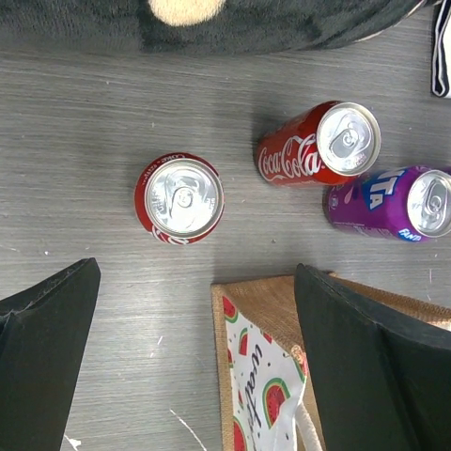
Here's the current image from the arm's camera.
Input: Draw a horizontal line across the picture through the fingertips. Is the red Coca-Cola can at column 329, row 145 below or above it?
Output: Above.
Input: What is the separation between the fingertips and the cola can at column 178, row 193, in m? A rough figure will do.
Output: Approx. 0.10m.
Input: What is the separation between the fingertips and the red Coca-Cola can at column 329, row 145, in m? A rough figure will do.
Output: Approx. 0.17m.
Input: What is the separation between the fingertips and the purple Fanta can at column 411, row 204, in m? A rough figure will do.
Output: Approx. 0.22m.
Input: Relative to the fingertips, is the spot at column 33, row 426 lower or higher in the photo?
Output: Lower.
